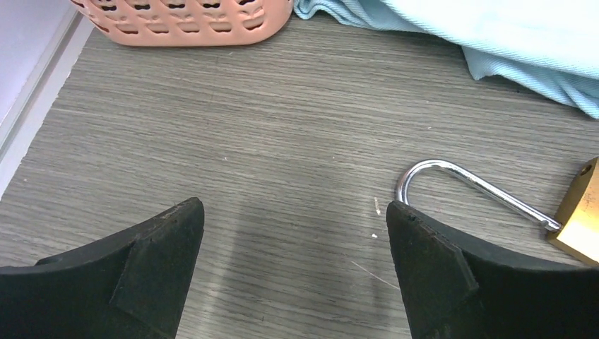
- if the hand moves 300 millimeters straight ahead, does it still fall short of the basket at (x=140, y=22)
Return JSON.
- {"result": false}
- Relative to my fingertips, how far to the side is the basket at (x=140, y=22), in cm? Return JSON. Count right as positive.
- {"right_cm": -10.3}
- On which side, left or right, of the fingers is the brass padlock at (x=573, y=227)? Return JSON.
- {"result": "right"}
